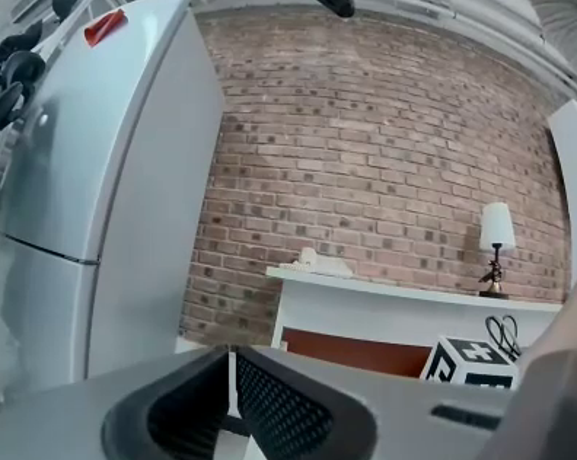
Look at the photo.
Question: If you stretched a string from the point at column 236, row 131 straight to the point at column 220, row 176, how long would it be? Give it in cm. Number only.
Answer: 24.0

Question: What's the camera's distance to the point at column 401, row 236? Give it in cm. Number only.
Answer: 90.3

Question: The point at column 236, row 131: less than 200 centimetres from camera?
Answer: Yes.

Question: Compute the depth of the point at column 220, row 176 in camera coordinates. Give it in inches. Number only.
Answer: 36.6

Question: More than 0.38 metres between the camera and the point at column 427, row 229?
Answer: Yes.

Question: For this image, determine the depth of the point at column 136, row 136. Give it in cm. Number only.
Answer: 38.7

